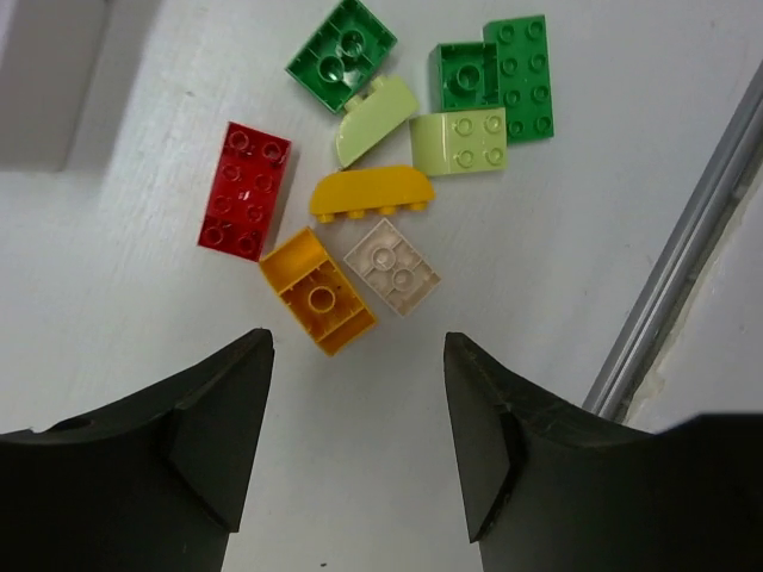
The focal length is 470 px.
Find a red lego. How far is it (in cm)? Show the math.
Pixel: (255, 155)
Opposite edges: (228, 252), (260, 133)
Size in pixels = sqrt((260 - 228)^2 + (252 - 133)^2) = 123 px
Actual size: about 6.2 cm
Depth = focal length * actual size / size in pixels = 470 * 6.2 / 123 = 23.7 cm
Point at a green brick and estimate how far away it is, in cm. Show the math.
Pixel: (351, 44)
Opposite edges: (316, 32), (370, 77)
Size in pixels = sqrt((370 - 316)^2 + (77 - 32)^2) = 70 px
Actual size: about 3.3 cm
Depth = focal length * actual size / size in pixels = 470 * 3.3 / 70 = 22.2 cm
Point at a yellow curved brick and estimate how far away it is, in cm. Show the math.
Pixel: (383, 190)
Opposite edges: (311, 200), (431, 185)
Size in pixels = sqrt((431 - 311)^2 + (200 - 185)^2) = 121 px
Actual size: about 6.0 cm
Depth = focal length * actual size / size in pixels = 470 * 6.0 / 121 = 23.3 cm
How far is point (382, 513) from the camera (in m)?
0.304
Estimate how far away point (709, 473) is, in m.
0.035
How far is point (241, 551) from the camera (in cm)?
29.5
